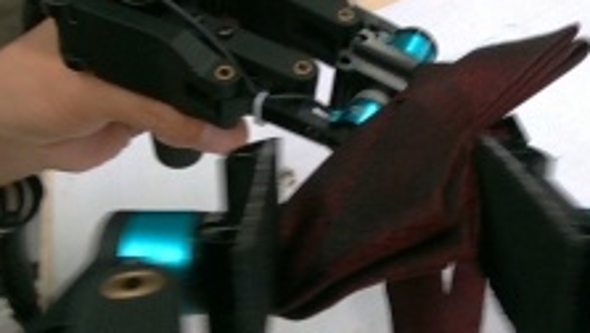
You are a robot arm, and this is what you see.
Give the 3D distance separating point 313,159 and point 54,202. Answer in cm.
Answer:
It's about 22.1 cm.
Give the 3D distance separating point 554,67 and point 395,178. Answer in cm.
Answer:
It's about 5.7 cm.
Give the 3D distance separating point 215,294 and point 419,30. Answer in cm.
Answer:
It's about 13.4 cm.
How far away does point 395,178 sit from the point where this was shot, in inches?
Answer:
4.8 in, roughly.
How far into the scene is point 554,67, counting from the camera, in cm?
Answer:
Estimated at 14.5 cm.
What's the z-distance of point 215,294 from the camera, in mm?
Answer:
Maybe 82 mm.
